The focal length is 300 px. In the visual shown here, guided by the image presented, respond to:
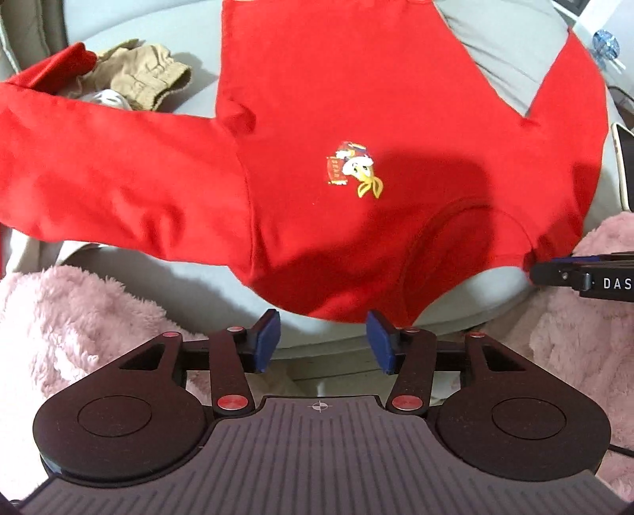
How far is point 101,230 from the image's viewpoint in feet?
0.54

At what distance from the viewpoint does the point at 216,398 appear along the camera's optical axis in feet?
0.21

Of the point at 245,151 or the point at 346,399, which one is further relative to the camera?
the point at 245,151

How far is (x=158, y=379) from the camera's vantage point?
6.6cm

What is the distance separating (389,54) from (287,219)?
11.18 inches

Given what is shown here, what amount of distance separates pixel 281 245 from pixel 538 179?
0.27m

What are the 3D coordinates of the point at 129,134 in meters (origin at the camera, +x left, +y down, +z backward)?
(0.153, -0.097, -0.182)

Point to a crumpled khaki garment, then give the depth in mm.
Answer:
(143, 75), 230 mm

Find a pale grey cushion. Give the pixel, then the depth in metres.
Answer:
[206, 293], 0.195 metres

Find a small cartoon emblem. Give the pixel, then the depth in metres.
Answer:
(355, 168), 0.219 metres

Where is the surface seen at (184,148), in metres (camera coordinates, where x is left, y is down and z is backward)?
(0.105, -0.082, -0.196)

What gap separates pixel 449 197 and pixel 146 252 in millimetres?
234

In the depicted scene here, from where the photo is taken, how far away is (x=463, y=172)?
23.5cm

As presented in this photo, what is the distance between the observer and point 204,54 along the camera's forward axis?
12.02 inches

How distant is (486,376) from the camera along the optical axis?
0.07 m

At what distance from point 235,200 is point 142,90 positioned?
0.624ft

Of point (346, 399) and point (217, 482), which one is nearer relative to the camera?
point (217, 482)

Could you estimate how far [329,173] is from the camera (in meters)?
0.21

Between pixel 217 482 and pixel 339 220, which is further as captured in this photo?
pixel 339 220

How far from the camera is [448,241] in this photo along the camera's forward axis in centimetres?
21.2

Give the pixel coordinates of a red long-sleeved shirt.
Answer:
(357, 119)
